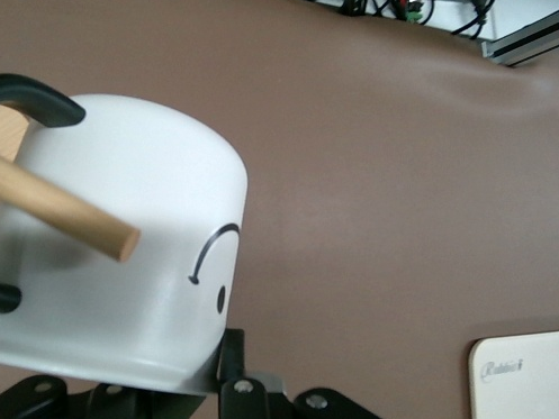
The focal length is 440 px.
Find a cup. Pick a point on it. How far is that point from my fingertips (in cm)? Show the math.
Where the fingertips would meet: at (210, 369), depth ≈ 16.4 cm
Cup: at (140, 322), depth ≈ 11.5 cm
Ahead = object depth − fingertip depth = 11.5 − 16.4 = -4.9 cm
Right of the fingertips ≈ -1.6 cm
Down from the fingertips ≈ -3.1 cm
Distance = √(ahead² + right² + down²) = √((-4.9)² + (-1.6)² + (-3.1)²) = 6.0 cm
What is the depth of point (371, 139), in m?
0.57
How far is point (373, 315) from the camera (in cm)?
54.5
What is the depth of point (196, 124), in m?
0.14
